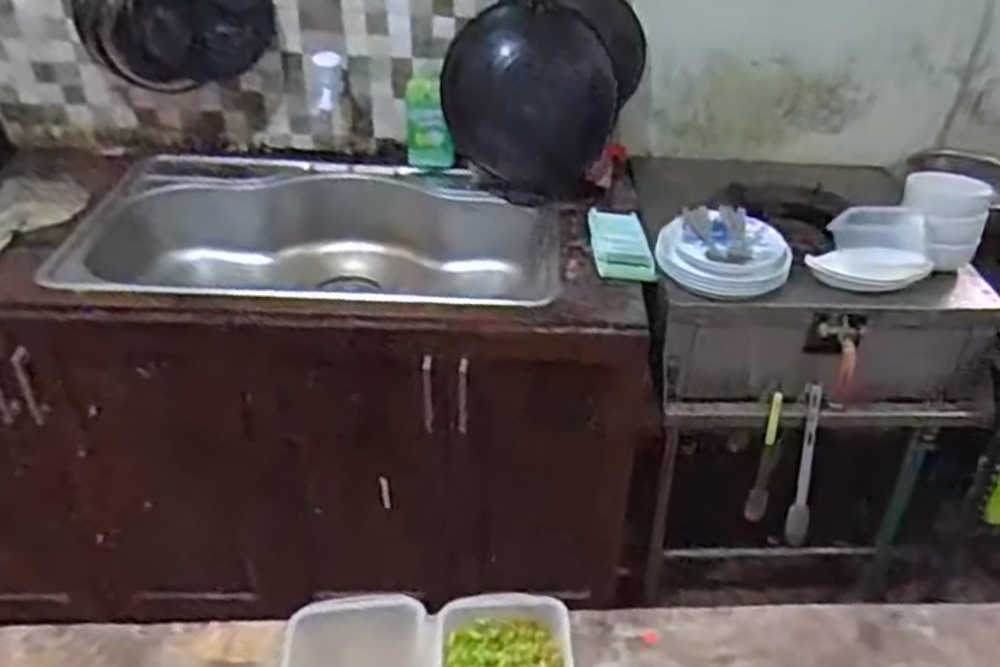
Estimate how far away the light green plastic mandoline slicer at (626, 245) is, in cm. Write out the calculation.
Endpoints: (622, 212), (622, 280)
Physical span ≈ 12.5 cm
Apparent span = 280 − 212 = 68 px
Focal length ≈ 860 px
Depth = focal length × physical span / apparent span = 860 × 12.5 / 68 = 158.1 cm
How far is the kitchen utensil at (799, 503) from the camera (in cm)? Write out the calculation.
Endpoints: (819, 385), (793, 546)
Physical span ≈ 27.6 cm
Apparent span = √((819 − 793)² + (546 − 385)²) = 163 px
Depth = focal length × physical span / apparent span = 860 × 27.6 / 163 = 145.6 cm
